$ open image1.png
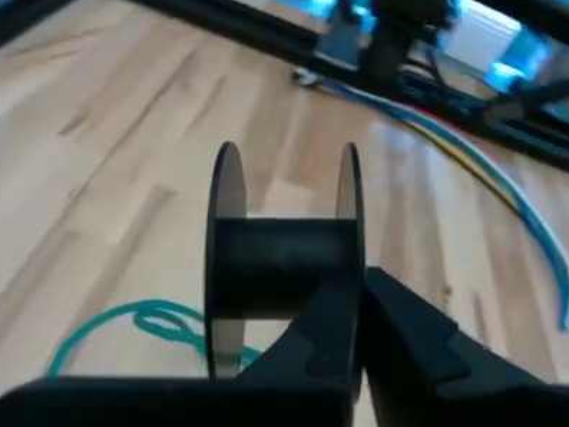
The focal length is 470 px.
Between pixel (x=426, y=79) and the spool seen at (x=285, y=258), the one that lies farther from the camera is pixel (x=426, y=79).
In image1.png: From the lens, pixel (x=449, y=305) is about 37.7 cm away.
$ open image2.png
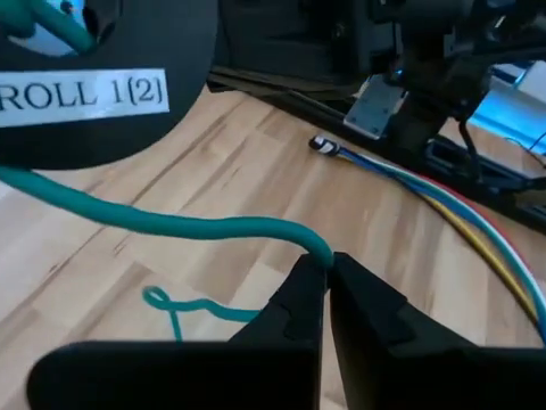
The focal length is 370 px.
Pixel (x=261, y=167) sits 41.5 cm from the camera.
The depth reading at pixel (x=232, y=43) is 11.2 cm.
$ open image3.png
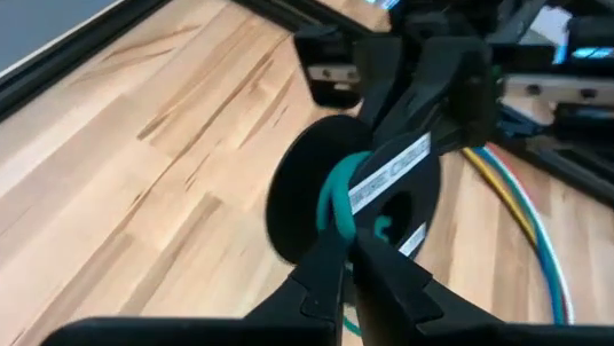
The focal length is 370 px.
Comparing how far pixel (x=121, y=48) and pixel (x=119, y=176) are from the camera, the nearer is pixel (x=119, y=176).
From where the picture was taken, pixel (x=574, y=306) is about 40.9 cm away.
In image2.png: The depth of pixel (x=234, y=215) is 36.4 cm.
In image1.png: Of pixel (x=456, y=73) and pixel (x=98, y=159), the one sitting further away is pixel (x=456, y=73).
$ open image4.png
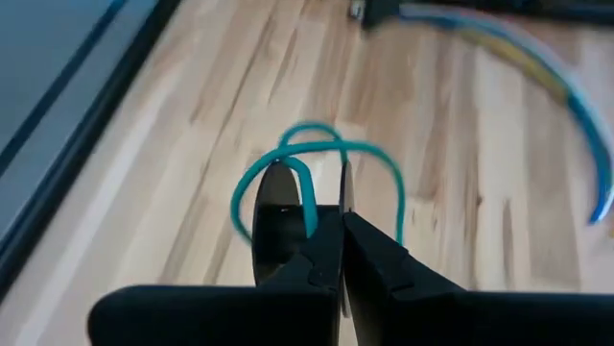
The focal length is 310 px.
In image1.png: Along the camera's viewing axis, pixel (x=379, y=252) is 39.6 cm out.
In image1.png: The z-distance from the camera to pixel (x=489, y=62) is 299.0 cm.
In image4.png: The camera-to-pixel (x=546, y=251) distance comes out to 30.3 cm.
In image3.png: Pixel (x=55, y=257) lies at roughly 28.1 cm from the camera.
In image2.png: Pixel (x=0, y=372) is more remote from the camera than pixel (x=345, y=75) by 12.0 cm.
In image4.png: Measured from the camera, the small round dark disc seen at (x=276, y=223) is 13.0 cm away.
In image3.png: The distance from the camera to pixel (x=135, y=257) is 29.9 cm.
